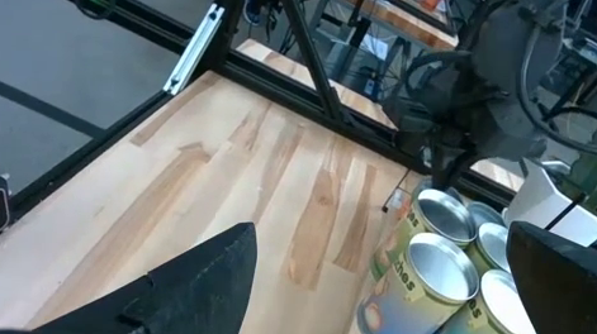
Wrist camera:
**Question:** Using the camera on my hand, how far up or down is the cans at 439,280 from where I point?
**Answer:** Nudge it 13.8 cm down.

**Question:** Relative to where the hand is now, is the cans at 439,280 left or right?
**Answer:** Right!

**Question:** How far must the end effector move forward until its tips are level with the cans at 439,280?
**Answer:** Roughly 18.4 cm.

